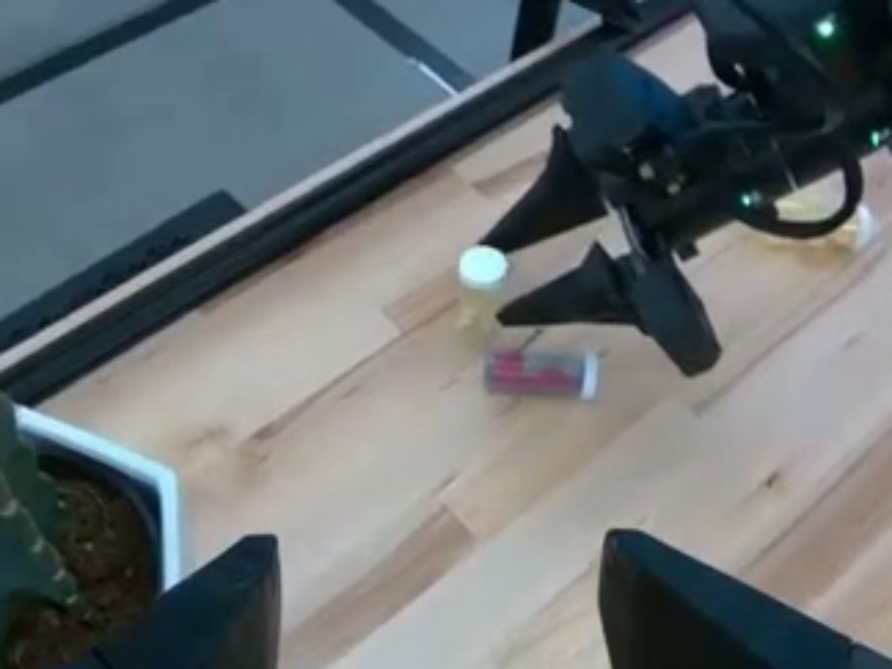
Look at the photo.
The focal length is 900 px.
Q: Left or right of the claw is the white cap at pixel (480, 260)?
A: right
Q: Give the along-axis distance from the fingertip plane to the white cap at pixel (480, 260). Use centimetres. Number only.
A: 40.3
